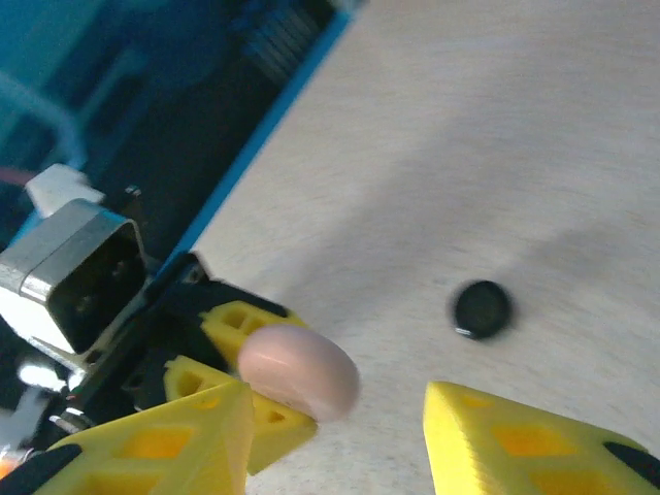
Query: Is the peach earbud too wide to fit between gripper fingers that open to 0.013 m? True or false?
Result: True.
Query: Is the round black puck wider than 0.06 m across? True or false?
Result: False.
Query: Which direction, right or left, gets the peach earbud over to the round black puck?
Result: Right.
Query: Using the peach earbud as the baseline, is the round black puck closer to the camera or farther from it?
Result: Farther.
